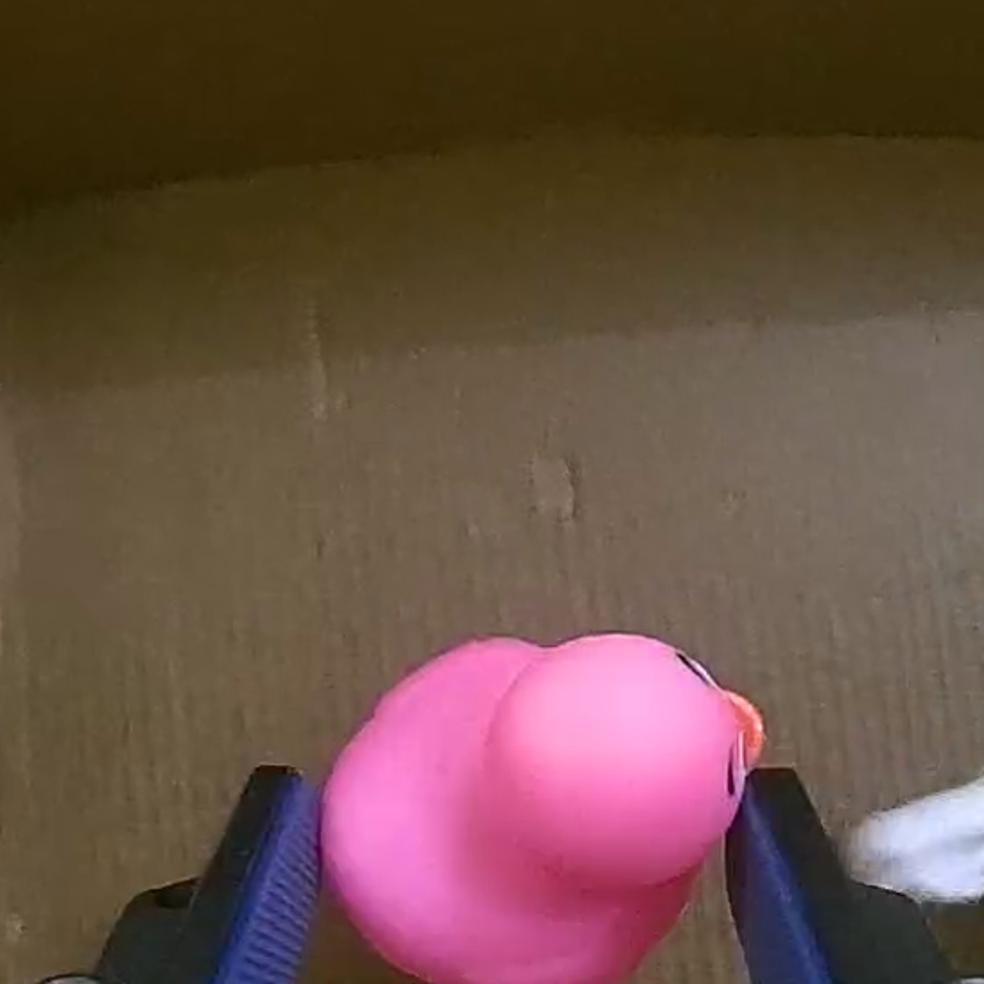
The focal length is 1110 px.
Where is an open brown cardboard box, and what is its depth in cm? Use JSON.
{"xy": [714, 38], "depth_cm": 16.8}
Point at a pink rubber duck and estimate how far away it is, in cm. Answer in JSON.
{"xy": [536, 843], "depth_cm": 10.7}
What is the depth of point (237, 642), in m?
0.18
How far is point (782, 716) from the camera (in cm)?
17.9
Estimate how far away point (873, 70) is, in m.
0.18
